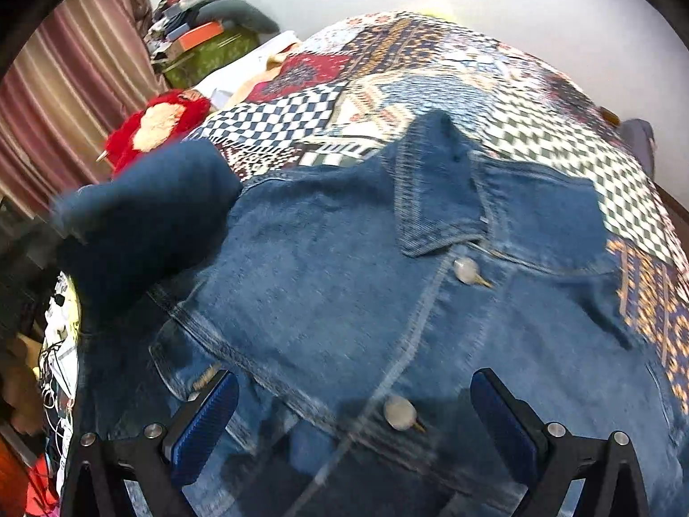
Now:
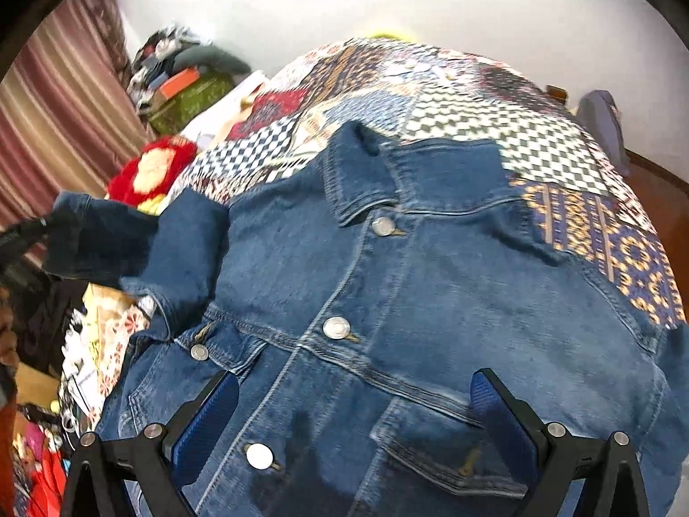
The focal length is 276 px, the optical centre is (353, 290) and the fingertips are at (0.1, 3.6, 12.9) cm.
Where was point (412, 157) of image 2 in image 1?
[507, 179]
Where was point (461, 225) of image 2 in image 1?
[553, 286]
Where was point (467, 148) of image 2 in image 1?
[570, 187]
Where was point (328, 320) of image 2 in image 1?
[391, 403]
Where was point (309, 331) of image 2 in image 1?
[366, 419]
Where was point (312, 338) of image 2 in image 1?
[371, 430]
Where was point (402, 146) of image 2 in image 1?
[494, 160]
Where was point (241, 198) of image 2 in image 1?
[265, 181]
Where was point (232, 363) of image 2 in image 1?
[249, 435]
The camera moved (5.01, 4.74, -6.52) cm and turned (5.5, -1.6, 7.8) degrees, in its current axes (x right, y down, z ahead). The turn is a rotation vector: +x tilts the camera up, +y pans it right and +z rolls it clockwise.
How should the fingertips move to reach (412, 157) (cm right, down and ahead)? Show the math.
Match in image 1: (507, 179)
Lens distortion: too large to triangulate
Estimated depth ~ 23.4 cm
Right of the camera ~ 5.6 cm
Down from the camera ~ -12.6 cm
Offset = (right, down, depth) - fingertips = (5.6, -12.6, 23.4) - (0.1, 3.6, 12.9) = (5.5, -16.2, 10.5) cm
Would closing now pinch that exact spot? no
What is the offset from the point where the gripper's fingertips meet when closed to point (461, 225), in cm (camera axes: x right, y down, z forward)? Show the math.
Match in image 1: (553, 286)
Lens distortion: too large to triangulate
Estimated depth ~ 21.2 cm
Right of the camera ~ 9.0 cm
Down from the camera ~ -5.4 cm
Offset = (right, down, depth) - fingertips = (9.0, -5.4, 21.2) - (0.1, 3.6, 12.9) = (8.9, -9.0, 8.3) cm
Would closing now pinch that exact spot? no
